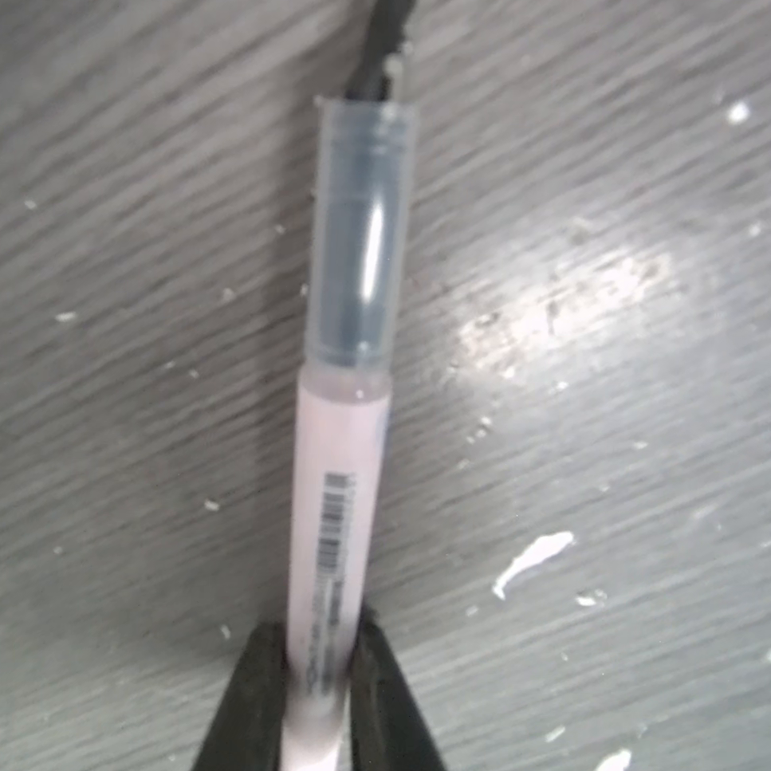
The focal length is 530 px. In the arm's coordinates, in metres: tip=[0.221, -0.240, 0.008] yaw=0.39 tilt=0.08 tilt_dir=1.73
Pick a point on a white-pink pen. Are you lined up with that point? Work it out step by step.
White-pink pen: at (343, 477)
Spot straight below the gripper: (306, 662)
Offset right in the image ~ 0.005 m
Offset up in the image ~ 0.042 m
Image right, in the arm's axes = (cos(yaw), sin(yaw)) = (cos(0.39), sin(0.39)) = (0.925, 0.380)
Image up, in the arm's axes = (-sin(yaw), cos(yaw)) = (-0.380, 0.925)
Move = offset right * image right + offset up * image up = 0.005 * (0.925, 0.380) + 0.042 * (-0.380, 0.925) = (-0.011, 0.041) m
Goal = tip + move = (0.221, -0.240) + (-0.011, 0.041) = (0.210, -0.199) m
Distance to move = sqrt((-0.011)**2 + 0.041**2) = 0.042 m
Lined up (within 0.02 m)? 0.042 >= 0.02, so no
